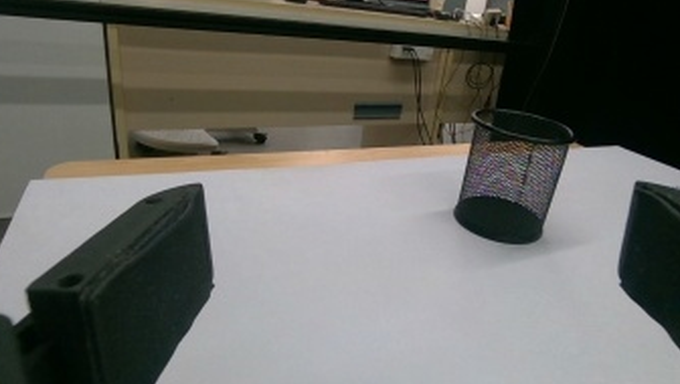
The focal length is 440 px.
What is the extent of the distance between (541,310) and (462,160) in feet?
0.968

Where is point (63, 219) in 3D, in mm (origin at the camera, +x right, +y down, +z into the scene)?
(-210, 20, 347)

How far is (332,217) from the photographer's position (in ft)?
1.280

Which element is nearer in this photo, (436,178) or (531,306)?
(531,306)

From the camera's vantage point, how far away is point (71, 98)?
4.160 ft

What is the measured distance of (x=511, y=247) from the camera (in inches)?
14.55

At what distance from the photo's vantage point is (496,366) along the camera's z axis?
0.810 ft

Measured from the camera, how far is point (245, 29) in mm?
1086

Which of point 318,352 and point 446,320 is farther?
point 446,320

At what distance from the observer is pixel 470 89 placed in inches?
71.71

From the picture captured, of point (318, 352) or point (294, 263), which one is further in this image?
point (294, 263)

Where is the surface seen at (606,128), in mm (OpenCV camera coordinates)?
(971, -232, 1528)

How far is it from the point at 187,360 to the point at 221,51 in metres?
1.307

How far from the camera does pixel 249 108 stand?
4.992 feet

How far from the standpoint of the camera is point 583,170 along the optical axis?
0.572m

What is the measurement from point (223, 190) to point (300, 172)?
0.090 m

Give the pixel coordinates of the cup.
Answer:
(511, 190)

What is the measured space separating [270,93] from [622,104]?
4.026 feet
